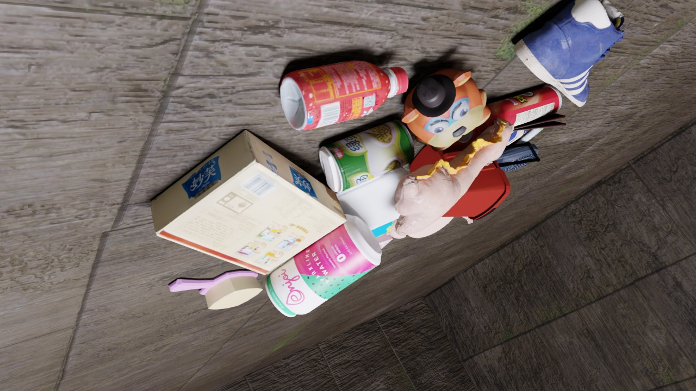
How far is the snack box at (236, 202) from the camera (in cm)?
64.0
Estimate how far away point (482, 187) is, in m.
0.849
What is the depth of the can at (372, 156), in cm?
69.5
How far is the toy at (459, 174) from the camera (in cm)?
72.6
